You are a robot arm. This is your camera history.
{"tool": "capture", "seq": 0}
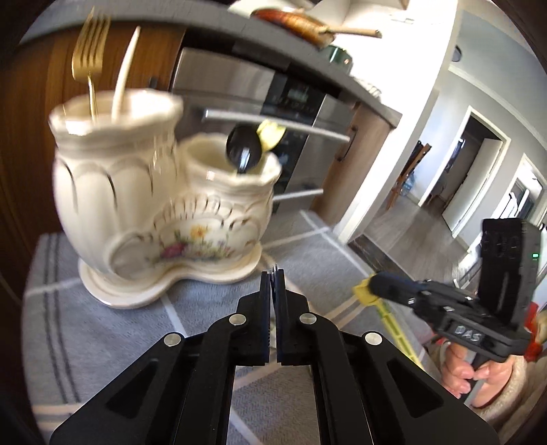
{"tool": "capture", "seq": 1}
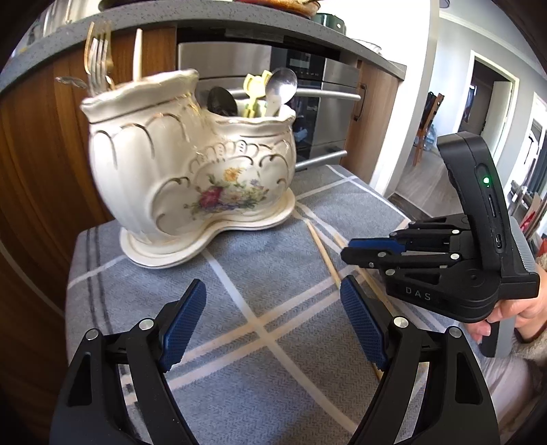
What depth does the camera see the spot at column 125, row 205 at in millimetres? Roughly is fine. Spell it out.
one hundred eleven millimetres
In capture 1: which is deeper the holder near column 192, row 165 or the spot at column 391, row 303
the spot at column 391, row 303
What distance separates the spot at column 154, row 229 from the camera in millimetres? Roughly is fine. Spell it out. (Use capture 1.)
one hundred thirty-two millimetres
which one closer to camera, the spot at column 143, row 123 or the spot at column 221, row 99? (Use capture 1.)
the spot at column 143, row 123
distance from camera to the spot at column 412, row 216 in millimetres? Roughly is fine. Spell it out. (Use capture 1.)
one thousand one hundred forty millimetres
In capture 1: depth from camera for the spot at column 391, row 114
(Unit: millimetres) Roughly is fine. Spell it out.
eight hundred fifty-eight millimetres
